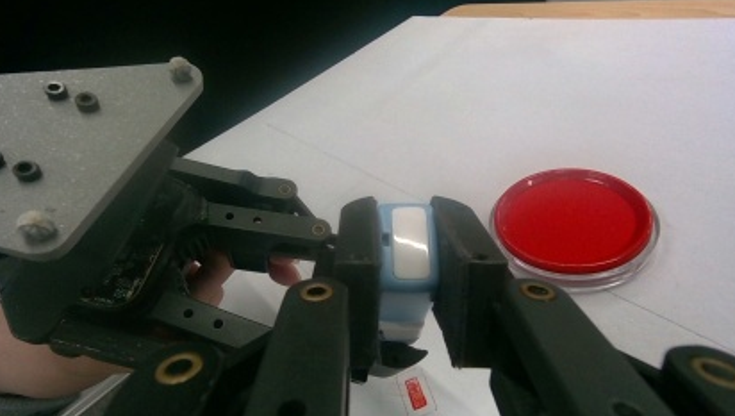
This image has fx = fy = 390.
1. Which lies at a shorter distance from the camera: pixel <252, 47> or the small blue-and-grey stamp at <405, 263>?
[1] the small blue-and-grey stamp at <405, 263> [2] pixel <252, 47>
1
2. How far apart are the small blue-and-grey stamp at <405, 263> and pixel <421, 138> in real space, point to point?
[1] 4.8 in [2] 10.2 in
2
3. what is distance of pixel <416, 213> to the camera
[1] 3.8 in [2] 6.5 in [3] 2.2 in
1
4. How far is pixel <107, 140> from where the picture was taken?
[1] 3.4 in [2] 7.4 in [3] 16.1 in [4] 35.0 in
1
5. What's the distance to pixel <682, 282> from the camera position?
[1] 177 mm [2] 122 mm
1
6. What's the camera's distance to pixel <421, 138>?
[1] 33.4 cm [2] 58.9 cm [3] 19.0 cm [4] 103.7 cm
1
